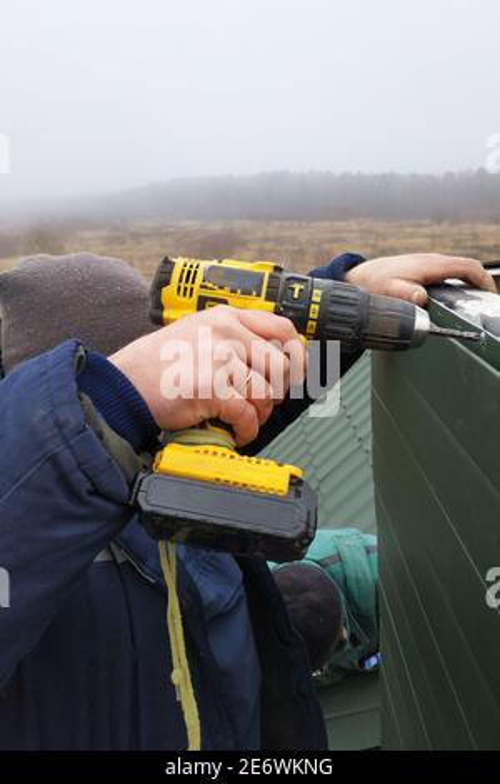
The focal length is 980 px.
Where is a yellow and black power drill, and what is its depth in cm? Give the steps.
Location: (207, 451)
Edge pixels: (197, 544), (310, 277)
Span in pixels = √((310 − 197)² + (544 − 277)²) = 290 px
True span ≈ 18.8 cm
Depth = focal length × true span ÷ span in pixels = 980 × 18.8 ÷ 290 = 63.5 cm
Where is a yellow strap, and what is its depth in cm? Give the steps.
Location: (179, 649)
Edge pixels: (164, 542), (194, 749)
Span in pixels = √((194 − 164)² + (749 − 542)²) = 209 px
True span ≈ 14.6 cm
Depth = focal length × true span ÷ span in pixels = 980 × 14.6 ÷ 209 = 68.5 cm
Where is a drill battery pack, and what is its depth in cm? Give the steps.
Location: (227, 502)
Edge pixels: (135, 484), (315, 521)
Span in pixels = √((315 − 135)² + (521 − 484)²) = 184 px
True span ≈ 11.7 cm
Depth = focal length × true span ÷ span in pixels = 980 × 11.7 ÷ 184 = 62.3 cm
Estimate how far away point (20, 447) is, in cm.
57.2
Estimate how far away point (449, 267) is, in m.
0.849
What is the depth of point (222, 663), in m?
0.792
